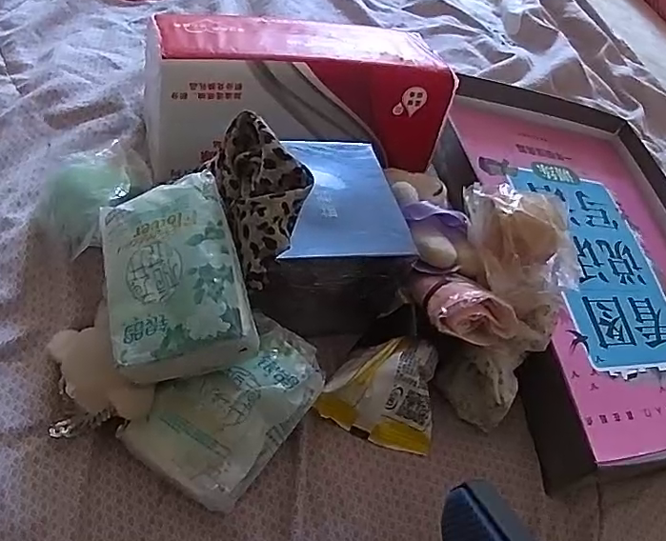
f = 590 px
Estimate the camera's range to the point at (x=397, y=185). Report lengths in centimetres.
I'd estimate 31.3 cm.
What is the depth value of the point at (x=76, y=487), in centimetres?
Depth: 21.2 cm.
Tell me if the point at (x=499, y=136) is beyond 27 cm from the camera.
yes
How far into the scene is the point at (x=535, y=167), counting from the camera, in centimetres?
I'd say 43.8 cm.
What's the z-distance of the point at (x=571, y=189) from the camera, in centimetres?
Maybe 43.7 cm.
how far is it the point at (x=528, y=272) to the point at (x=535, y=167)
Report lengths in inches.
Best guess: 8.0 in.
